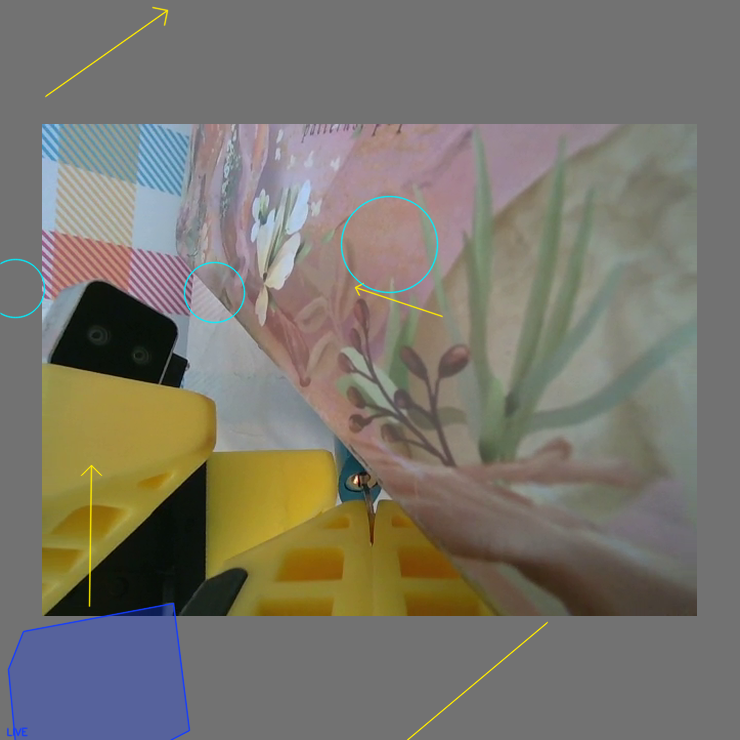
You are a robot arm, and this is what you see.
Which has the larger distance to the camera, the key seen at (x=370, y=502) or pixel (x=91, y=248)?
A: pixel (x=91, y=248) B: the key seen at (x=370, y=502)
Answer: A
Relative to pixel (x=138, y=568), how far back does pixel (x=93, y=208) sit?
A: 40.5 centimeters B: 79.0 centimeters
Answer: A
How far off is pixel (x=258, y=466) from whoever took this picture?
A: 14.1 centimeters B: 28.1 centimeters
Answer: A
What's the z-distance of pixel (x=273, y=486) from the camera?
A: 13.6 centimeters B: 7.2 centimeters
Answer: A
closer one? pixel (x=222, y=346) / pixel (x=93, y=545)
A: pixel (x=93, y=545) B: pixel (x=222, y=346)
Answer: A
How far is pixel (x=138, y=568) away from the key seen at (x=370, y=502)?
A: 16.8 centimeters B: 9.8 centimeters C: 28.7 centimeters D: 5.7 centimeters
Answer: B
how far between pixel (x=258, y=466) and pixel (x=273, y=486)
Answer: 1.0 centimeters
